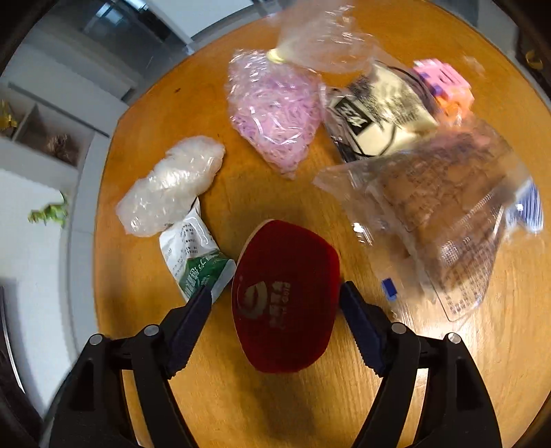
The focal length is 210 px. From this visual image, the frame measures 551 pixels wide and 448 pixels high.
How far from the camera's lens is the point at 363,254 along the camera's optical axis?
132 millimetres

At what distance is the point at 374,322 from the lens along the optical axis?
0.076 metres

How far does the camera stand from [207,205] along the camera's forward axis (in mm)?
188

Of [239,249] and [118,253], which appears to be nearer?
[239,249]

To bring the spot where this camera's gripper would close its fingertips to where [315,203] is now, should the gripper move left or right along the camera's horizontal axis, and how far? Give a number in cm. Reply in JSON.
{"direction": "right", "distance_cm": 2.9}

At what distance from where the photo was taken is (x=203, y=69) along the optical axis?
0.265 meters

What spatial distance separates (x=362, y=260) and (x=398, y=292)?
33 mm

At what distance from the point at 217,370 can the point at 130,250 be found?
0.184 m

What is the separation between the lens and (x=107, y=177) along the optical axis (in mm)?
314

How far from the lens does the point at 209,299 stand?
10.6 cm

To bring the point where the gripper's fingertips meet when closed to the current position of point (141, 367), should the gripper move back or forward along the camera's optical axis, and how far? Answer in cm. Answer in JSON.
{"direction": "back", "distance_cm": 8.0}

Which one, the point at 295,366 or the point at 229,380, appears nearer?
the point at 295,366

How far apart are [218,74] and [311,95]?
0.619 ft

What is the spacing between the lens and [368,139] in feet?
0.404

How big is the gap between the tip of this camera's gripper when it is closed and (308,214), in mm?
59

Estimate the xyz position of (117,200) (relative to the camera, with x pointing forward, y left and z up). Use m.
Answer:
(0.270, 0.249, 0.052)

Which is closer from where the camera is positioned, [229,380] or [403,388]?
[403,388]

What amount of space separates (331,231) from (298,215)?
2.7 centimetres

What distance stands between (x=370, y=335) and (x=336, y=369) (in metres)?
0.073

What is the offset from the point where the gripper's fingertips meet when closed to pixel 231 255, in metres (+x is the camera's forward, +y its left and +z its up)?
(0.039, 0.035, 0.019)

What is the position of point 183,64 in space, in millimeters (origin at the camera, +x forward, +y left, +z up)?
(309, 189, 352)

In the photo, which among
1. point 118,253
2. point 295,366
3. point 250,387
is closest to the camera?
point 295,366

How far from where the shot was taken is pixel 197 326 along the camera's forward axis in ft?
0.291

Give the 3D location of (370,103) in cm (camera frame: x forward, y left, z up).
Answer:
(11.7, -6.7, 9.0)

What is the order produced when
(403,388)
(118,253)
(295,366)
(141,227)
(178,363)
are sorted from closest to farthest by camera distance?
(403,388), (178,363), (295,366), (141,227), (118,253)

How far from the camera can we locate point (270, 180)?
0.553 ft

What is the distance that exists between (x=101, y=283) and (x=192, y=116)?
291mm
